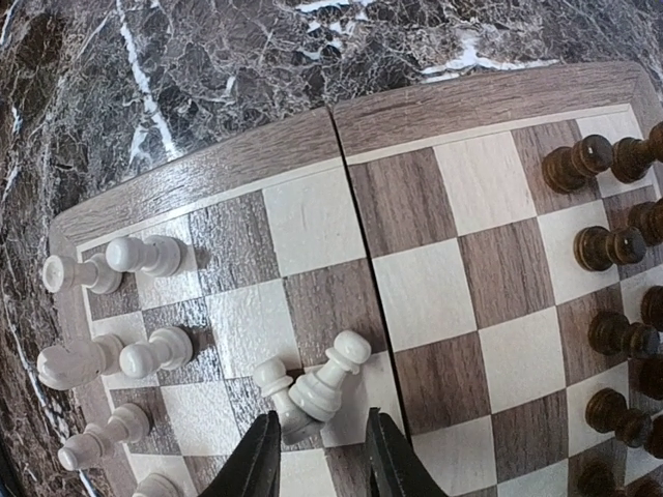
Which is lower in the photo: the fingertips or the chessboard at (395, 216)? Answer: The fingertips
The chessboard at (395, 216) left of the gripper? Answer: Nope
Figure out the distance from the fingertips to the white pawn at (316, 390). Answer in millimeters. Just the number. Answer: 12
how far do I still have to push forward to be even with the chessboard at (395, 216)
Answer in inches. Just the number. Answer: 1.6
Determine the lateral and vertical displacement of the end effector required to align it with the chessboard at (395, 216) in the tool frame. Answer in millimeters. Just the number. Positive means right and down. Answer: 23, -49
